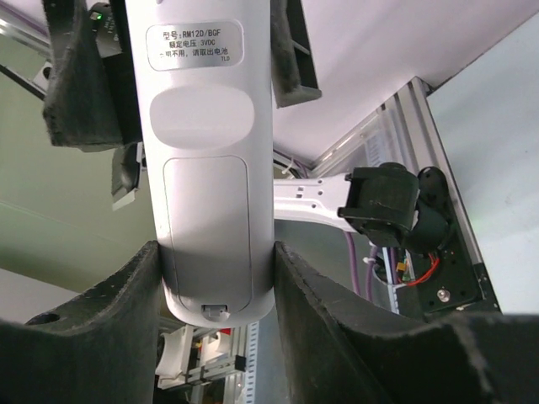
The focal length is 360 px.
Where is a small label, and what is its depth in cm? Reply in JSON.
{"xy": [202, 44], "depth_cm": 10.6}
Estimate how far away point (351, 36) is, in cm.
59.1
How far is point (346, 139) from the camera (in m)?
0.754
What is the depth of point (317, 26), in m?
0.583
